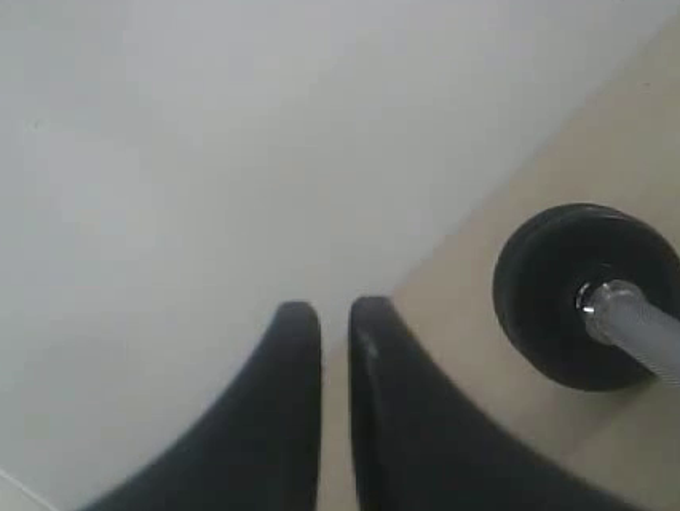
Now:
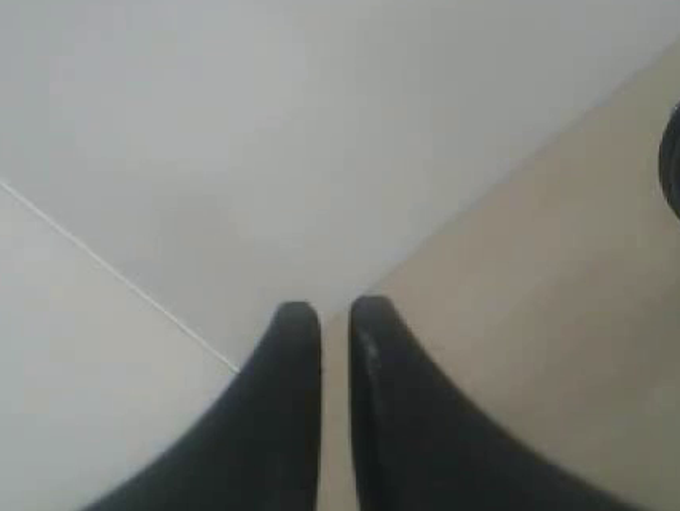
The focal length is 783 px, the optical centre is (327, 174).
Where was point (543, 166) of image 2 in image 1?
[401, 297]
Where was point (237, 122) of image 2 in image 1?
[95, 266]
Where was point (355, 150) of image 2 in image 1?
[218, 290]
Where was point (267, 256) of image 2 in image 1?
[128, 406]
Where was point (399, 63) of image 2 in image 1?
[259, 202]
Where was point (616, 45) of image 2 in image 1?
[459, 181]
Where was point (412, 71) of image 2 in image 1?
[272, 209]
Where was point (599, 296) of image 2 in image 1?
hidden
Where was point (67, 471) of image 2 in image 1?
out of view
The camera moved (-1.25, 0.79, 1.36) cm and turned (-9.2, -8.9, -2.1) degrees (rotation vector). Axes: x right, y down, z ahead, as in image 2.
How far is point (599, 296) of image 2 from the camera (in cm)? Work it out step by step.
Match in image 1: hidden, so can't triangulate
Depth ≈ 47.6 cm
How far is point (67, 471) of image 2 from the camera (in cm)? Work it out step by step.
Match in image 1: out of view, so can't triangulate
Depth ≈ 74.9 cm
